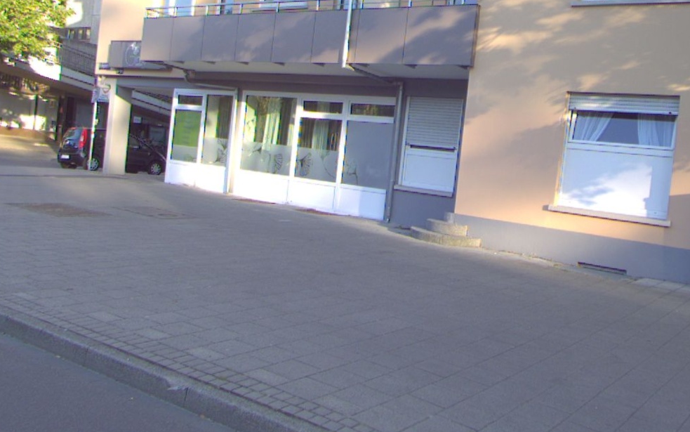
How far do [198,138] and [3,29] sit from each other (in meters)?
16.6

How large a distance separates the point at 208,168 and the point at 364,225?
6.69 meters

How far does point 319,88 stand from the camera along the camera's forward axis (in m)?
16.3

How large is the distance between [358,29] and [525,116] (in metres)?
3.90

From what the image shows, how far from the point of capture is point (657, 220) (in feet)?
32.5

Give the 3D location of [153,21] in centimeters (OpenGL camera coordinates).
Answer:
(-464, 460, -1741)

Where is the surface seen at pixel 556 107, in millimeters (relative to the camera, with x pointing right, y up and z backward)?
(3419, 1678, -10828)

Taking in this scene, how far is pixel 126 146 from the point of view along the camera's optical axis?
22.0 meters

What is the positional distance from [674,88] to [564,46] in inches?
74.7

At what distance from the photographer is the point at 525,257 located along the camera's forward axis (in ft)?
36.3

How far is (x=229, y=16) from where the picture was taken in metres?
15.6

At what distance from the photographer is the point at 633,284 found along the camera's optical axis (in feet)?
30.4

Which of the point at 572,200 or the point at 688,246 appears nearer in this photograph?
the point at 688,246

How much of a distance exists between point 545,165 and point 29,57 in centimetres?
3493

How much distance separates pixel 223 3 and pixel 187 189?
191 inches

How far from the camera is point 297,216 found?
14.6 meters

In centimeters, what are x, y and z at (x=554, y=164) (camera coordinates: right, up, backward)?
(338, 81, -1087)

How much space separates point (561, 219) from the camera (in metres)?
10.8

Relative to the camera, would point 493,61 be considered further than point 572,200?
Yes

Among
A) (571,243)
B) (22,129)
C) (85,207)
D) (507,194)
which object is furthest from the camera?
(22,129)

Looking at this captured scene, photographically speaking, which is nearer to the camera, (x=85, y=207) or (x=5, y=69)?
(x=85, y=207)

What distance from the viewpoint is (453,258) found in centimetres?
1029

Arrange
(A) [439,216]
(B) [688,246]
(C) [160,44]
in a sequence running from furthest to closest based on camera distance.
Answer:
(C) [160,44], (A) [439,216], (B) [688,246]
